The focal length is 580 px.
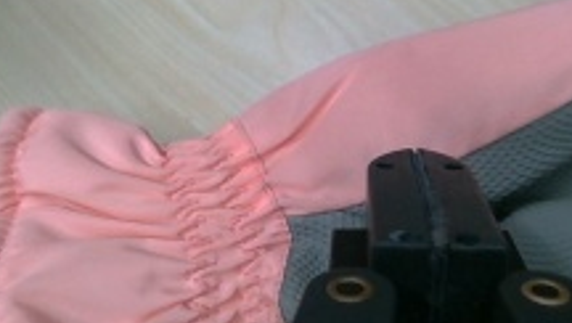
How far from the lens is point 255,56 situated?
19.9 cm

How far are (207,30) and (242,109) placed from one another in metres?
0.037

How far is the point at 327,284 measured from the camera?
0.233ft

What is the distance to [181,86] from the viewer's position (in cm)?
19.8

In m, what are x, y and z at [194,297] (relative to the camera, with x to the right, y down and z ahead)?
(-0.020, 0.031, 0.134)

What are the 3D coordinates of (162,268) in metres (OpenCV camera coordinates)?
(-0.029, 0.025, 0.142)

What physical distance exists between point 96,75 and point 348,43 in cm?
8.7

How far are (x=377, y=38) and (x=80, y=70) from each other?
0.338 ft

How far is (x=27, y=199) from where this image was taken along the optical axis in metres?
0.167

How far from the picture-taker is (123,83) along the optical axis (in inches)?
7.96

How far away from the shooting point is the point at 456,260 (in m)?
0.073

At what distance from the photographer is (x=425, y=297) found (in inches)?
2.94

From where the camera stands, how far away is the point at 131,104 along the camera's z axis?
198 millimetres

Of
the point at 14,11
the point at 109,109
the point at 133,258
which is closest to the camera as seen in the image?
the point at 133,258

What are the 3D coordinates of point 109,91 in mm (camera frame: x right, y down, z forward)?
(-58, -24, 201)

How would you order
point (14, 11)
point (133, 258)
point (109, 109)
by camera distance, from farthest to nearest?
point (14, 11), point (109, 109), point (133, 258)

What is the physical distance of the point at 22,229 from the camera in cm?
15.8

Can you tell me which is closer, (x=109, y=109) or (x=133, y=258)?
(x=133, y=258)

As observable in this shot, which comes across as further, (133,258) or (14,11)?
(14,11)

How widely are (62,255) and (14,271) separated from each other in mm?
11

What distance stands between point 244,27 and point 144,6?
4.0cm

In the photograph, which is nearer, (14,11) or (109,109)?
(109,109)

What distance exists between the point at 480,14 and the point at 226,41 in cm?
8.9
